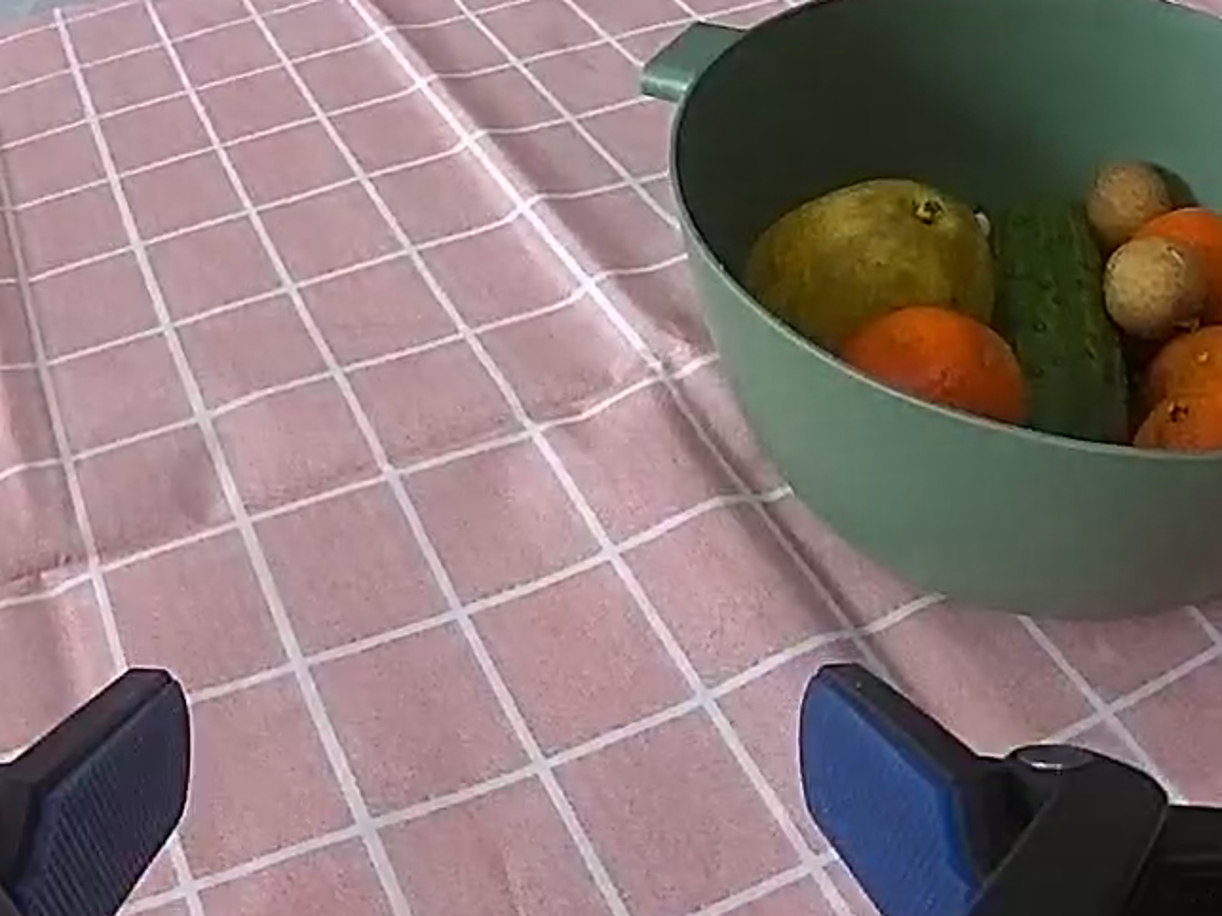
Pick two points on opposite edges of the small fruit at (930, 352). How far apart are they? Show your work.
Physical size: about 3.6 cm
Opposite edges: (860, 329), (1024, 383)
Size in pixels = sqrt((1024 - 860)^2 + (383 - 329)^2) = 173 px
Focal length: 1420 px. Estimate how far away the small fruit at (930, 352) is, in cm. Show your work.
Distance from the camera = focal length * physical size / size in pixels = 1420 * 3.6 / 173 = 29.5 cm
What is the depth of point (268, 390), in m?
0.387
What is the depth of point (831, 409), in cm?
26.8
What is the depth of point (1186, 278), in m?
0.319
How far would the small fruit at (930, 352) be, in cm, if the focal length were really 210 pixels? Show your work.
Distance from the camera = focal length * physical size / size in pixels = 210 * 3.6 / 173 = 4.4 cm
